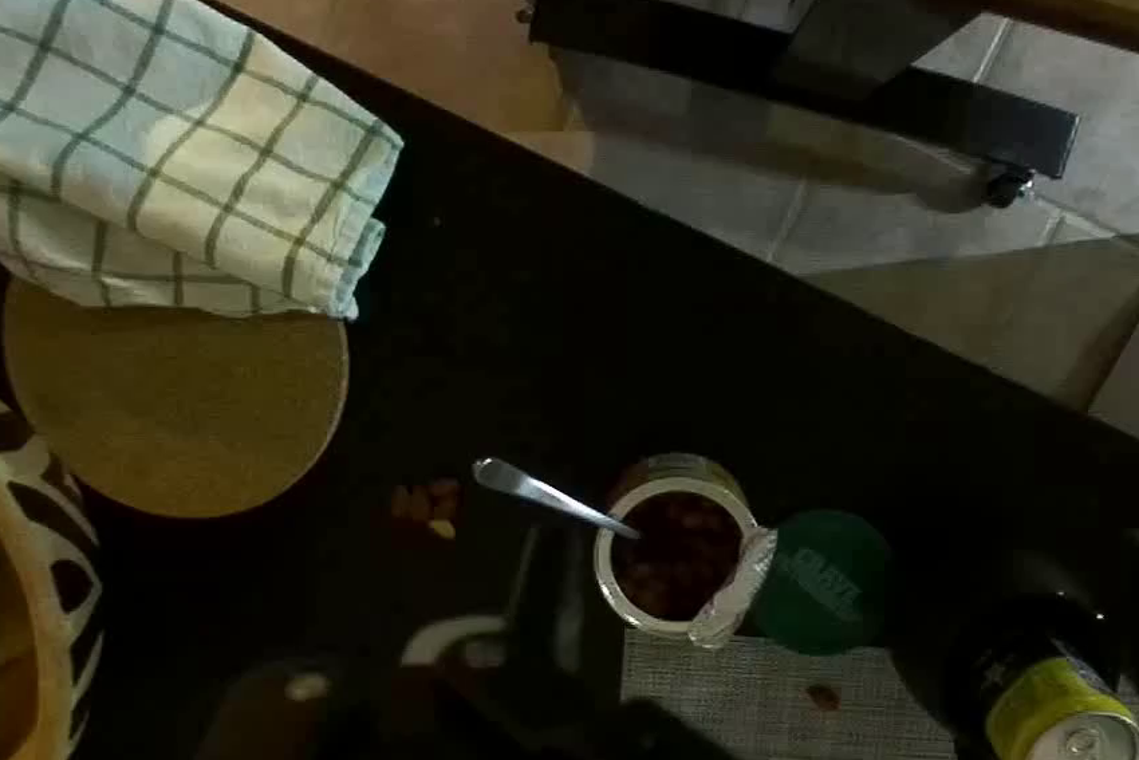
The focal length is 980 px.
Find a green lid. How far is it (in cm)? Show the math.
Pixel: (818, 609)
Opposite edges: (803, 653), (850, 515)
Span in the image = √((850 - 803)² + (653 - 515)²) = 146 px
Physical span ≈ 8.6 cm
Depth = focal length × physical span / span in the image = 980 × 8.6 / 146 = 57.7 cm
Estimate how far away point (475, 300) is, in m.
0.53
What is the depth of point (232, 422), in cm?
53.8
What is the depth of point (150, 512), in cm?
55.4
